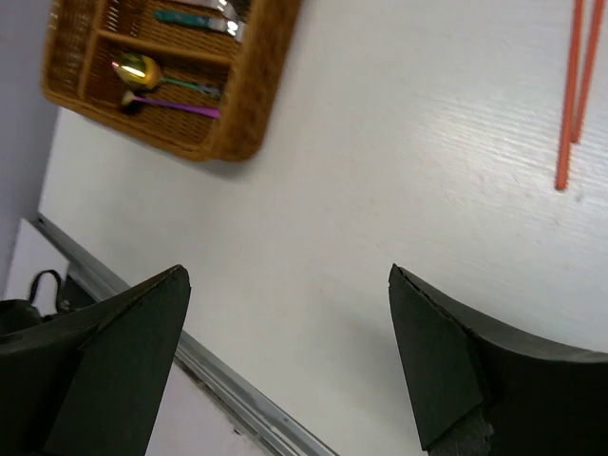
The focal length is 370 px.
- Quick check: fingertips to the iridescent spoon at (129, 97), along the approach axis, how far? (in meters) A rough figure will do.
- About 0.36 meters.
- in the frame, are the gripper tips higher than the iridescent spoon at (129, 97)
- No.
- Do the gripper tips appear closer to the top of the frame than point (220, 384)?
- Yes.
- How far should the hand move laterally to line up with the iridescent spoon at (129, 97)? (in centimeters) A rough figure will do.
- Probably 23 centimeters left.
